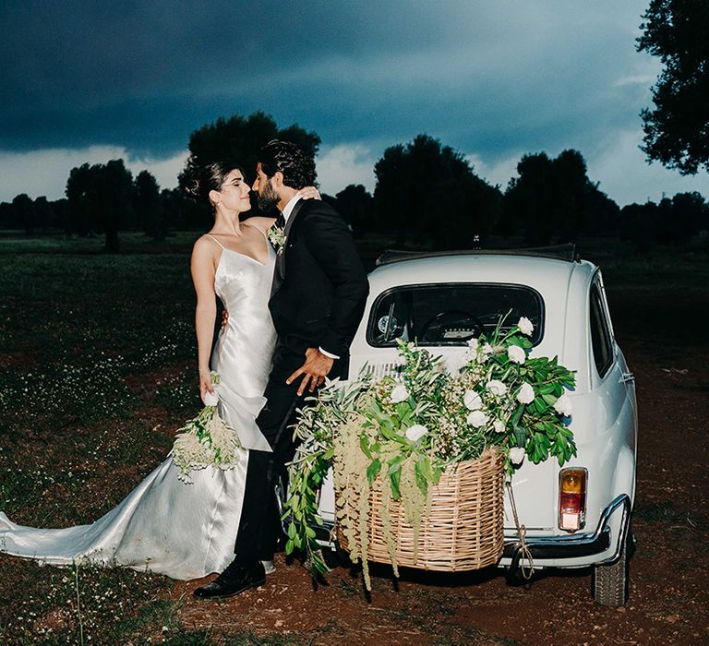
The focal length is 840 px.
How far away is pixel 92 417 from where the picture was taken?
9562mm

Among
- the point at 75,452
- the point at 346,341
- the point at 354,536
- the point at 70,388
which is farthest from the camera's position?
the point at 70,388

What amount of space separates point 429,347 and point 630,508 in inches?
57.4

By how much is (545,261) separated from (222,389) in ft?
7.26

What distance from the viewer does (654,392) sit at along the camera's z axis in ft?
39.3

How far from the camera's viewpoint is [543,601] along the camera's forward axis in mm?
5156

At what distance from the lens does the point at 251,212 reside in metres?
46.1

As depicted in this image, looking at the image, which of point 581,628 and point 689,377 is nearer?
point 581,628

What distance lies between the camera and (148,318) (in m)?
19.5

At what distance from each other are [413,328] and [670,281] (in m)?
32.0

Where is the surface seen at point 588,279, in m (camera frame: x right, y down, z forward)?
(1.48, -0.28, 5.30)

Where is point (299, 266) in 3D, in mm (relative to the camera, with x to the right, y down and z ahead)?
(-297, -307, 4547)

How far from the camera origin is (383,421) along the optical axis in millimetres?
3682

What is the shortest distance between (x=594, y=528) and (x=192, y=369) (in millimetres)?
9344

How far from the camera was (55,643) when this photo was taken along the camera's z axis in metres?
4.32

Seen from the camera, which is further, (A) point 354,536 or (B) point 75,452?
(B) point 75,452

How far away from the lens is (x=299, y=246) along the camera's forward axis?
14.9 feet

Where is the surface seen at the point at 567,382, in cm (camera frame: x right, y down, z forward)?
(100, 28, 394)

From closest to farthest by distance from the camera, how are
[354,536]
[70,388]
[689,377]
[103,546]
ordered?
[354,536], [103,546], [70,388], [689,377]

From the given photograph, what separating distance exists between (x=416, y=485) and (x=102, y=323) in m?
15.5

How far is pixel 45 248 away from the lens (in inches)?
2950

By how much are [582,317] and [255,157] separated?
5863 cm

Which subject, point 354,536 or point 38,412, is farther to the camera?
point 38,412
